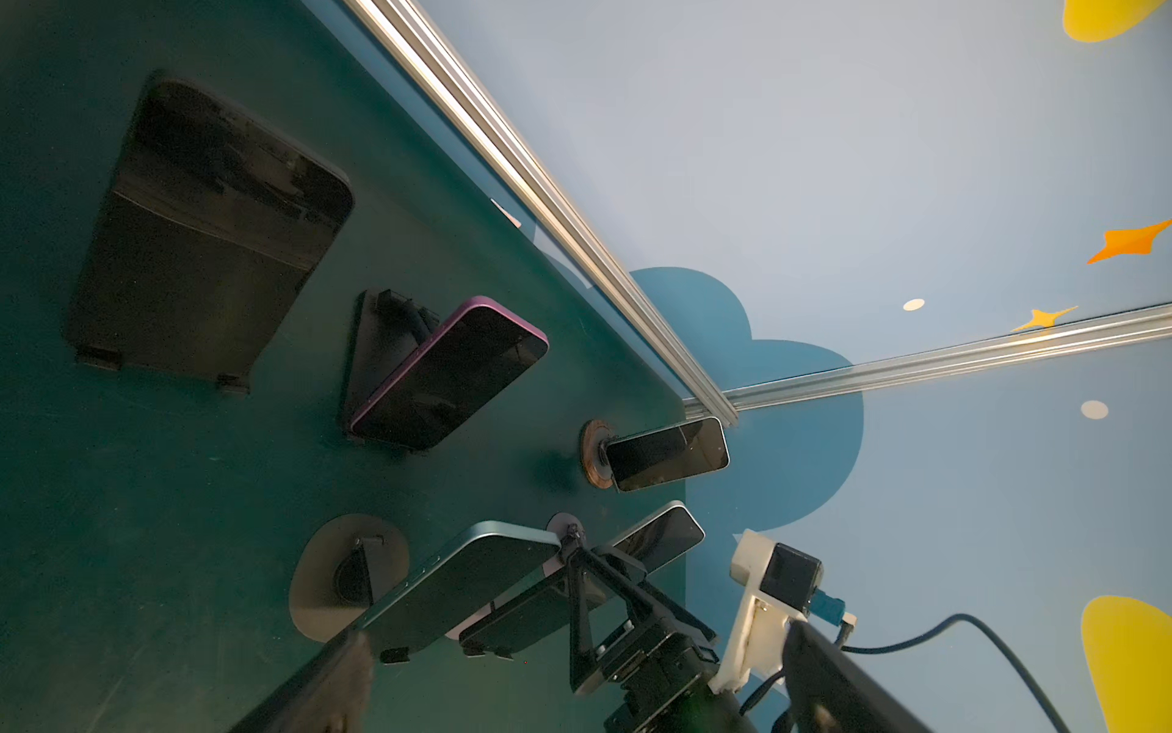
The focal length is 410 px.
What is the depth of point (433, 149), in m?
0.419
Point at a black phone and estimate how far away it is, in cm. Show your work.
Position in the image: (669, 454)
Endpoints: (611, 468), (724, 440)
Size in the image = sqrt((724 - 611)^2 + (468 - 440)^2) = 116 px
True size: about 14.1 cm
Depth = focal length * true size / size in the image = 410 * 14.1 / 116 = 49.8 cm
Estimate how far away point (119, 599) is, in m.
0.207
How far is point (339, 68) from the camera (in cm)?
34.9
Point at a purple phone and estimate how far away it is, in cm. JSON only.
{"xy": [482, 347], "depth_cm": 26.1}
